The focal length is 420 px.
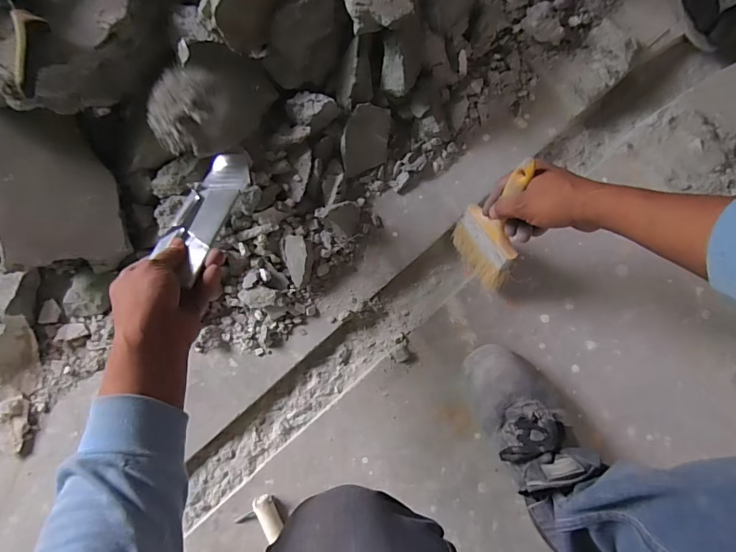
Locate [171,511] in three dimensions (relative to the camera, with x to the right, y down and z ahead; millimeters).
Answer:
(-144, 172, 306)

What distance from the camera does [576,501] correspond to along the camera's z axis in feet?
1.262

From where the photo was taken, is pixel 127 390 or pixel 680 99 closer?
pixel 127 390

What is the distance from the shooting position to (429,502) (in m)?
0.589

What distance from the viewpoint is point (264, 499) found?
583mm

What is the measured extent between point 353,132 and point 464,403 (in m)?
0.429

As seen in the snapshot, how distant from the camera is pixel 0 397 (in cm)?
61.9

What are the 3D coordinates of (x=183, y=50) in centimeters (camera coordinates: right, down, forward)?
(-23.7, -28.9, 53.6)

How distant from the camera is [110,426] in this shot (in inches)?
12.25

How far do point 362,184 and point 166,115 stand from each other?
0.294 m

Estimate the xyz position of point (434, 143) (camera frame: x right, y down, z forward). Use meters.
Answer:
(0.104, -0.206, 0.645)

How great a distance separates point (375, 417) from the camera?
2.012 ft

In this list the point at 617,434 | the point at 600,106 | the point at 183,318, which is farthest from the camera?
the point at 600,106

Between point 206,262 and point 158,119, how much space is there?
6.87 inches

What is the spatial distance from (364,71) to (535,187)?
0.311m

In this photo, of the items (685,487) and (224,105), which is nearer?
(685,487)

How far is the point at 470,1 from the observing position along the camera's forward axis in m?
0.637

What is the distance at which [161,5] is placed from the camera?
0.571m

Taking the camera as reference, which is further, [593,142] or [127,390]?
[593,142]

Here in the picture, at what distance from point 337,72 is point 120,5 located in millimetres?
280

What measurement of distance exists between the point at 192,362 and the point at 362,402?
264 mm

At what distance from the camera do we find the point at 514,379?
1.821ft

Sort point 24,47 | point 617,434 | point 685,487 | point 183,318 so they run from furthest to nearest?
point 617,434 > point 24,47 > point 183,318 > point 685,487
